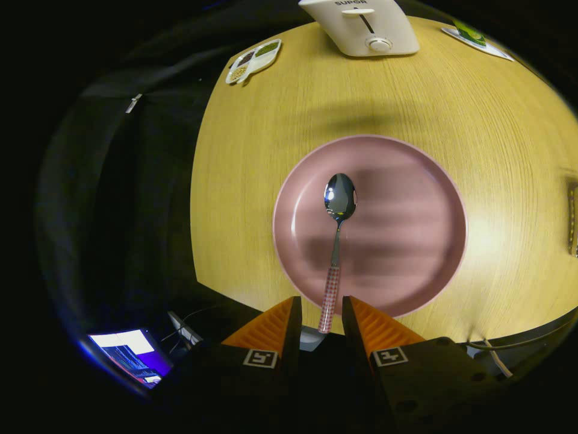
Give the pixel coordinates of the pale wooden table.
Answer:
(504, 132)

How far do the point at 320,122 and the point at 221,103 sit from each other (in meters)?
0.317

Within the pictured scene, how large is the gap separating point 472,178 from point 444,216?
0.059 metres

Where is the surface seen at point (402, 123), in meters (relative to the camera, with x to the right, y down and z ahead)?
(0.123, -0.125, 0.174)

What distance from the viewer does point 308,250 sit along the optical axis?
0.236m

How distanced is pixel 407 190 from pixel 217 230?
1.104ft

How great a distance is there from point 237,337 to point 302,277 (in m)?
0.149

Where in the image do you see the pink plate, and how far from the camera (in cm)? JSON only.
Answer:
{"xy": [413, 240], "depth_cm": 16.6}

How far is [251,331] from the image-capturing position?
0.092 metres

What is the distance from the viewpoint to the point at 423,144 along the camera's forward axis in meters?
0.162

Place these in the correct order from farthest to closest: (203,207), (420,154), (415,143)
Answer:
(203,207), (415,143), (420,154)

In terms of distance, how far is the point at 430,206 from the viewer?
0.509ft

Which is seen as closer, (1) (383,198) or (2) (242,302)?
(1) (383,198)

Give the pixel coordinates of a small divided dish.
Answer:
[254, 60]

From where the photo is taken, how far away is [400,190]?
0.175m

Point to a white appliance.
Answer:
(366,26)

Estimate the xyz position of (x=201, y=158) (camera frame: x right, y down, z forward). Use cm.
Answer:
(-21.4, -15.8, 42.4)

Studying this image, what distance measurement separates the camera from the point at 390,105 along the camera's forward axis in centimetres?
18.0

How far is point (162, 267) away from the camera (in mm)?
714

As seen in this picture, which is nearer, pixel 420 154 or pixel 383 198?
pixel 420 154

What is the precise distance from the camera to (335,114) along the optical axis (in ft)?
0.738
